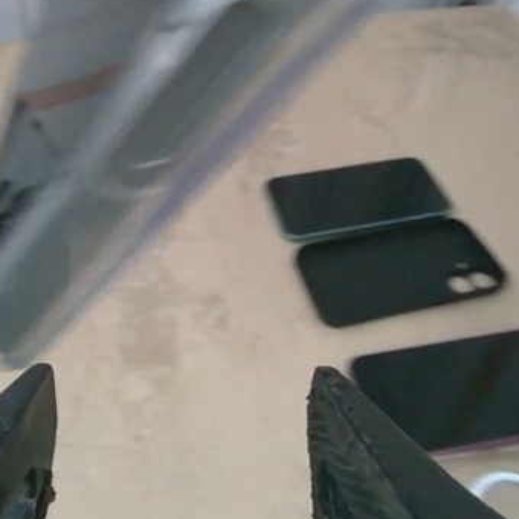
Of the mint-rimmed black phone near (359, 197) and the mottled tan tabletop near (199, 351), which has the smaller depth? the mottled tan tabletop
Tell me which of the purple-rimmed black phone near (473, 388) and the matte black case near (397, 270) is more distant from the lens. the matte black case
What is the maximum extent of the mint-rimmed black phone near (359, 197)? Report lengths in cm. approximately 14.5 cm
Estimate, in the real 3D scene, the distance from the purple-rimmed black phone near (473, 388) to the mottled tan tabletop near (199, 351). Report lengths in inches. approximately 7.1 in
